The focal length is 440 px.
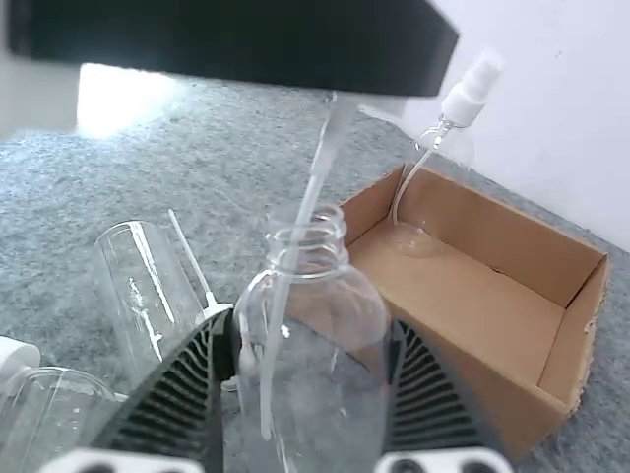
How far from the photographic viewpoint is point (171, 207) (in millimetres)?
339

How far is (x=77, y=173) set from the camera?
0.352m

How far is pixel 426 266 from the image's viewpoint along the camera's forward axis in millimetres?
356

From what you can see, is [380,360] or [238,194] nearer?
[380,360]

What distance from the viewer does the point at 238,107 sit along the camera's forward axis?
499 mm

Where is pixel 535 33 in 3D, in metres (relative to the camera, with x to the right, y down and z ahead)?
(0.206, -0.199, 0.436)

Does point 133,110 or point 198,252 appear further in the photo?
point 133,110

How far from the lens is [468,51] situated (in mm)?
485

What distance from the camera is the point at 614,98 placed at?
0.412m

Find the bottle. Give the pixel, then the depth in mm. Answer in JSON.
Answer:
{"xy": [310, 336], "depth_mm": 114}

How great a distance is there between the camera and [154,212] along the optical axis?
33.1 centimetres

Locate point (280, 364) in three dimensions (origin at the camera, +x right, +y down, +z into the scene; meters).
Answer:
(-0.012, 0.033, 0.117)

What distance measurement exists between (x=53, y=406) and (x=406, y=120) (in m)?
0.492

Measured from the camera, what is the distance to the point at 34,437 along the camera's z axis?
0.181 meters

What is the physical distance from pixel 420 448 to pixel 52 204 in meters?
0.324

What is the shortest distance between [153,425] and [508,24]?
1.615 ft

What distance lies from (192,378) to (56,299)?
0.197 meters

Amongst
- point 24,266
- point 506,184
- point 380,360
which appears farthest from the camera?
point 506,184
